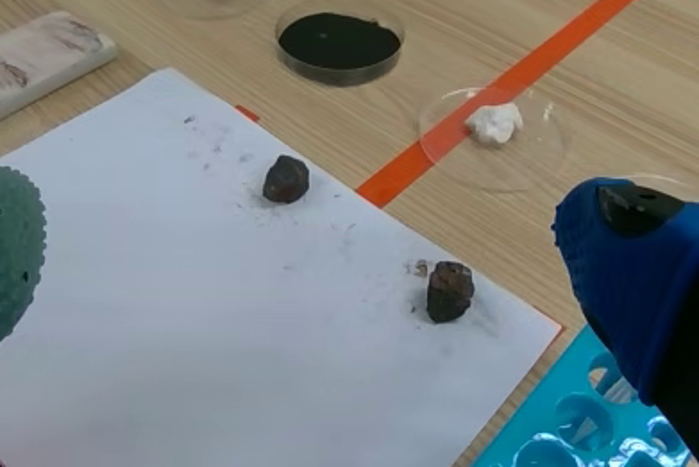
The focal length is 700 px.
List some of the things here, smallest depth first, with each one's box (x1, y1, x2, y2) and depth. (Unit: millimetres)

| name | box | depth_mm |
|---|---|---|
| dark rock | [427, 261, 476, 324] | 330 |
| dark rock | [263, 156, 309, 204] | 376 |
| white rock | [467, 104, 524, 145] | 420 |
| petri dish | [418, 86, 567, 193] | 421 |
| black powder | [279, 13, 402, 72] | 487 |

